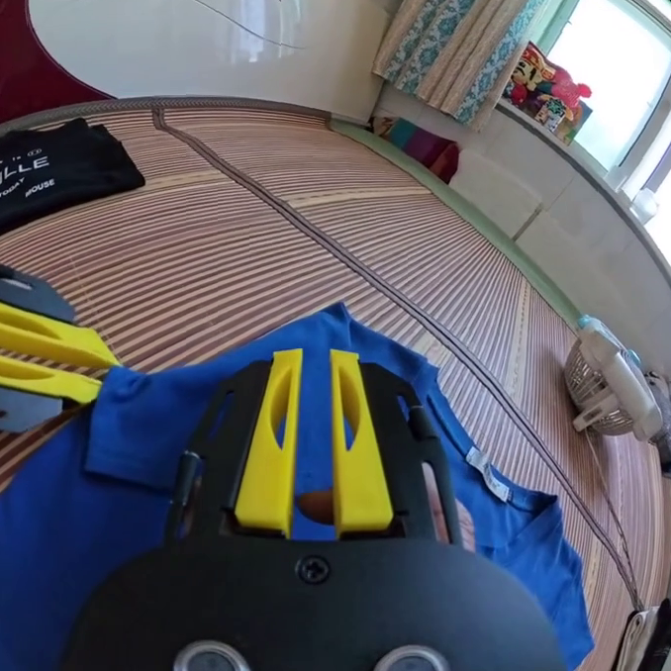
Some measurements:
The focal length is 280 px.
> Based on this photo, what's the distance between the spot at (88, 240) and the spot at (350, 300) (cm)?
43.7 cm
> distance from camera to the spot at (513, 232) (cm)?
142.5 cm
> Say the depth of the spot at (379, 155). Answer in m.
1.260 m
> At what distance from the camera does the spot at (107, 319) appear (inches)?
10.1 in
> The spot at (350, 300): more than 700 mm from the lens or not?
no
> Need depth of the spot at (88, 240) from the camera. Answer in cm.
31.1 cm
